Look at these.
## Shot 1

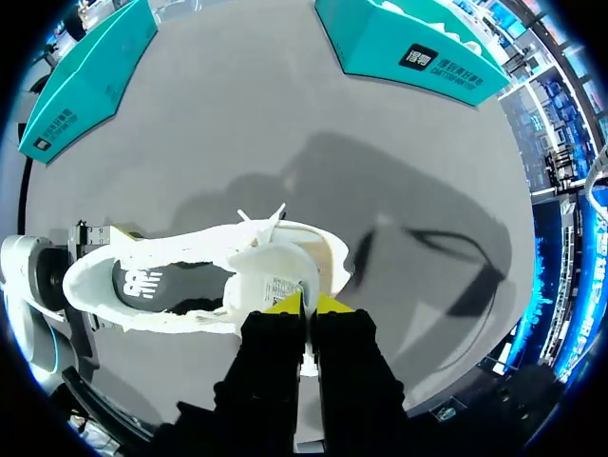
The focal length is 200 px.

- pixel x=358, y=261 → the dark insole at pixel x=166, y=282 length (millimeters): 214
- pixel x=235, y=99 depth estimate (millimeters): 227
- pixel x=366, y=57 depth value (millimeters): 214
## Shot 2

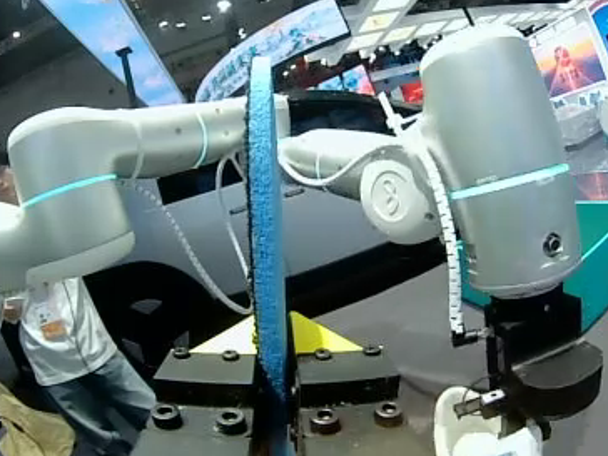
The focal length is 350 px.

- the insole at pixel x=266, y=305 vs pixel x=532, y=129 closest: insole at pixel x=266, y=305
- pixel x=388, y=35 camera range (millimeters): 6956
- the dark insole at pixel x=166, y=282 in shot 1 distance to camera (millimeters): 162
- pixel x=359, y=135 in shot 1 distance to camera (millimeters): 245
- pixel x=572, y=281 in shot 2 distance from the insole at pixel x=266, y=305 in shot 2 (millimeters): 549
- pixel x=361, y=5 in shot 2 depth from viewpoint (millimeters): 6283
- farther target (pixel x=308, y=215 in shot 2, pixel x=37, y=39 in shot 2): pixel x=37, y=39 in shot 2
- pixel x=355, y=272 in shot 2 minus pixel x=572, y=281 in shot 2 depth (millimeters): 2344
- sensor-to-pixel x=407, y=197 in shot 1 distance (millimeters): 245
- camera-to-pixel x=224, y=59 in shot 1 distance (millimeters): 232
